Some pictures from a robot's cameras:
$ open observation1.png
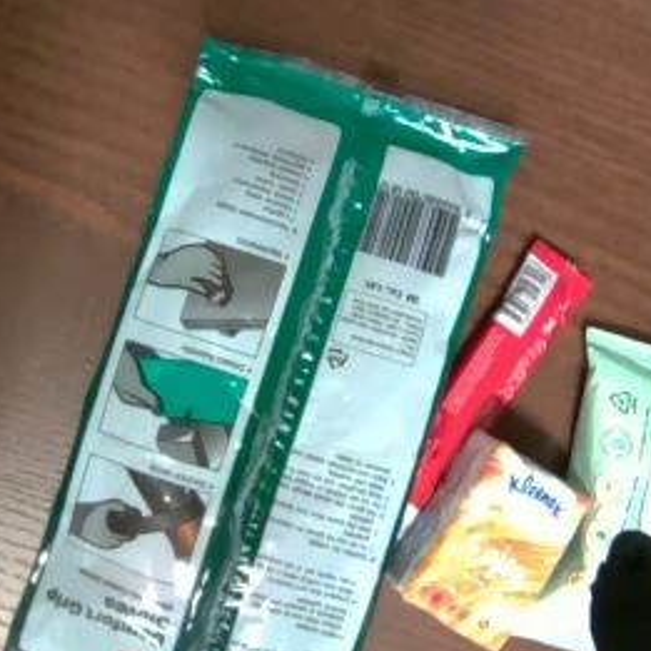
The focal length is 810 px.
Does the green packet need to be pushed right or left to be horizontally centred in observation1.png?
Right
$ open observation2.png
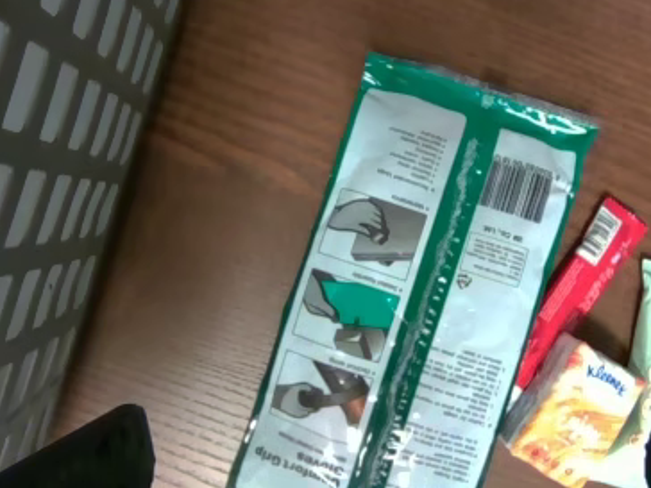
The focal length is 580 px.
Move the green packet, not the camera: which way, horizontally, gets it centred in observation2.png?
Left
